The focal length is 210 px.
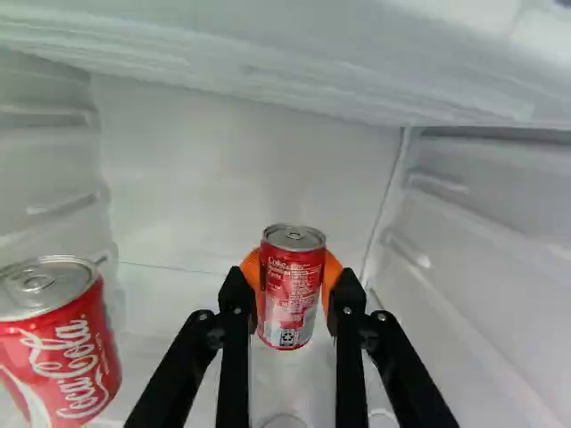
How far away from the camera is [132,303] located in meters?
0.318

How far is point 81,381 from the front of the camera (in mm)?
116

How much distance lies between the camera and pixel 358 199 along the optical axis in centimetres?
29.4

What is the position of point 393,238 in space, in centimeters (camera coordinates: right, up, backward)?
(13.7, -2.0, -29.4)

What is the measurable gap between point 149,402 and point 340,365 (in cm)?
7.9

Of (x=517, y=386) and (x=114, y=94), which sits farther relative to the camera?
(x=114, y=94)

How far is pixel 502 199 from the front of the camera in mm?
163

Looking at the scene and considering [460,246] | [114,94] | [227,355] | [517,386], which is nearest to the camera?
[227,355]

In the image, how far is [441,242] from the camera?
21.7 cm

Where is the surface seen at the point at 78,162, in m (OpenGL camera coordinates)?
(-0.233, 0.067, -0.222)

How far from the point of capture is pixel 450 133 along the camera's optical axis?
0.221 m

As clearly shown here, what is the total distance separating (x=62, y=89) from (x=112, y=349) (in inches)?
9.40

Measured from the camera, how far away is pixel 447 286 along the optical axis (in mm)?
201

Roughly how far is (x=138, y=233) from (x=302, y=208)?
22.5cm

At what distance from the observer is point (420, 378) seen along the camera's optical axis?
0.091 metres

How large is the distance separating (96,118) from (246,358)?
0.301m

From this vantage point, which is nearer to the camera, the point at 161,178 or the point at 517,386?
the point at 517,386

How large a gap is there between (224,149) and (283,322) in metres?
0.206

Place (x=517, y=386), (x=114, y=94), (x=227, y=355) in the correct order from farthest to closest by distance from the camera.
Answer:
(x=114, y=94), (x=517, y=386), (x=227, y=355)

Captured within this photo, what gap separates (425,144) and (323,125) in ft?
0.410

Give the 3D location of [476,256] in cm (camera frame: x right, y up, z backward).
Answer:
(15.3, -2.7, -17.8)

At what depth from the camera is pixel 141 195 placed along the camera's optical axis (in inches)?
10.63

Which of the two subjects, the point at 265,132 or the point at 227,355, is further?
the point at 265,132
